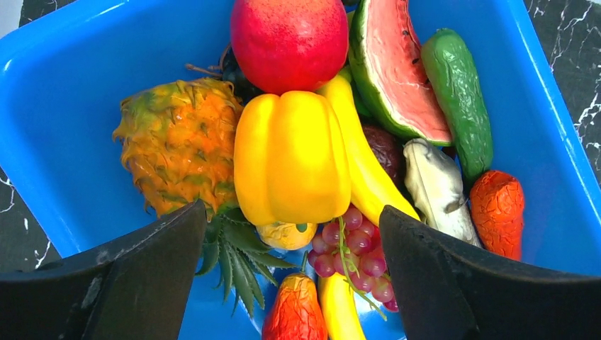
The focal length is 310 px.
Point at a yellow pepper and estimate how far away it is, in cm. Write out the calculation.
Position in the image: (290, 162)
Endpoints: (289, 91), (293, 222)
Size in the image = √((293 - 289)² + (222 - 91)²) = 131 px
True size ≈ 7.5 cm
Distance from the camera = focal length × true size / size in the image = 310 × 7.5 / 131 = 17.7 cm
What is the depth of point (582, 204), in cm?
19.9
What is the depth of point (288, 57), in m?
0.169
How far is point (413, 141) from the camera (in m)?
0.230
